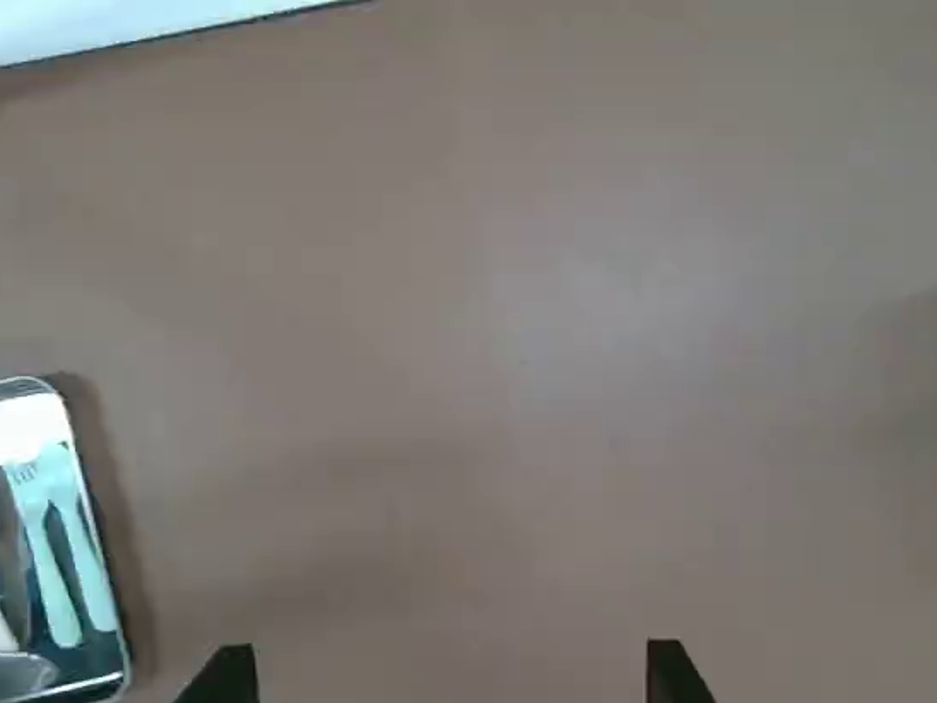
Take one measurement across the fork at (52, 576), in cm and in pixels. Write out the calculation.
Physical size ~ 15.2 cm
Opposite edges: (21, 464), (71, 646)
Size in the image = sqrt((71 - 21)**2 + (646 - 464)**2) = 189 px
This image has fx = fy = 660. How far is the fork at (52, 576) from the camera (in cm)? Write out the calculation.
Depth = focal length * physical size / size in the image = 660 * 15.2 / 189 = 53.1 cm
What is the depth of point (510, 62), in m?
0.522
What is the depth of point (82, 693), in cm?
53.5
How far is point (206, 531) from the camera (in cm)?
53.7
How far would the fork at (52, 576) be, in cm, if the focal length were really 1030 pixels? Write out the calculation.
Depth = focal length * physical size / size in the image = 1030 * 15.2 / 189 = 82.8 cm
